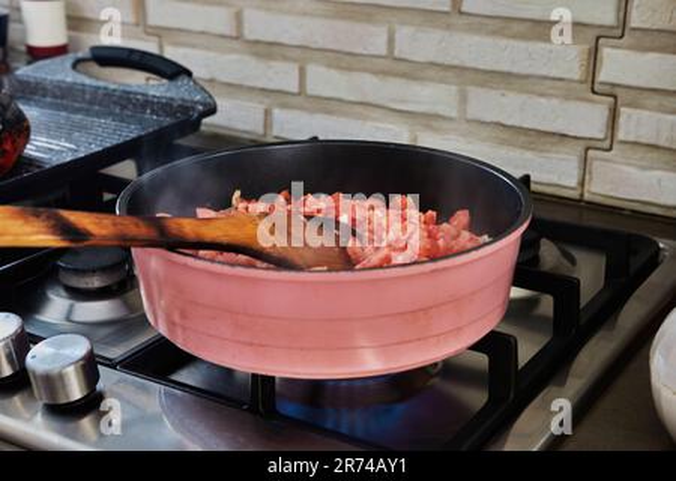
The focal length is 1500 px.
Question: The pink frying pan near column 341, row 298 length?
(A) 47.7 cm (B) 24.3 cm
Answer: (B) 24.3 cm

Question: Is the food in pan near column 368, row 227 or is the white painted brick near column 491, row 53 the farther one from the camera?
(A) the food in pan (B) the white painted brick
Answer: (B) the white painted brick

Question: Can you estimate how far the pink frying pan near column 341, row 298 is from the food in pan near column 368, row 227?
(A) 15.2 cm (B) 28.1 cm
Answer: (A) 15.2 cm

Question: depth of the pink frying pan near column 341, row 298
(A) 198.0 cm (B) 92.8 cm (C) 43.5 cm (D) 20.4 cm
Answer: (B) 92.8 cm

